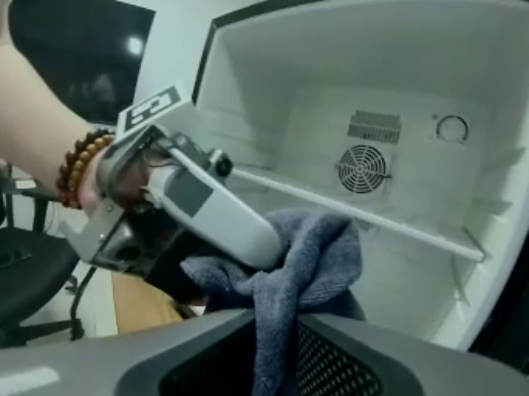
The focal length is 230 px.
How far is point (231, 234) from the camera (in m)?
0.11
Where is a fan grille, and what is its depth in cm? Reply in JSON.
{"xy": [362, 169], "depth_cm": 37.1}
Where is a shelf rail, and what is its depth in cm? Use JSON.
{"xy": [375, 217], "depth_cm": 20.8}
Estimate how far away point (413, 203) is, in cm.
33.0
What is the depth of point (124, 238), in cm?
13.1
